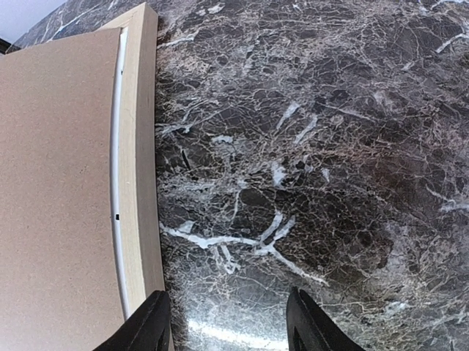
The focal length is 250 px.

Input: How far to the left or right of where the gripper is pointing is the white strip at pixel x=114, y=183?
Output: Just about 8.5 cm to the left.
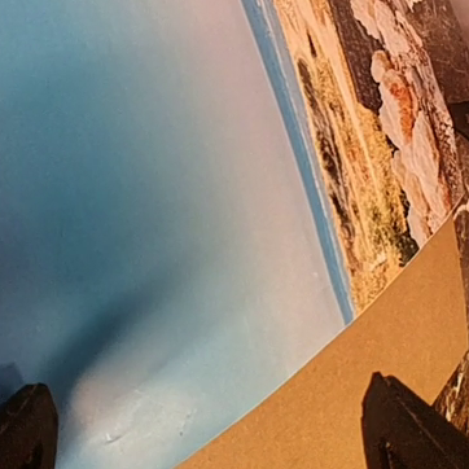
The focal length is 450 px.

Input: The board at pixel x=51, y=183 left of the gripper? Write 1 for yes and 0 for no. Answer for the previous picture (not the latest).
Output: 1
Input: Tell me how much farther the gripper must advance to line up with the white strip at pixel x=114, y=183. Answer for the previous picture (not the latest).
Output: 9.2 cm from the fingertips.
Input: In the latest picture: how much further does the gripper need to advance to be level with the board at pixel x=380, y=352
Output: Roughly 8.3 cm ahead of the tips.
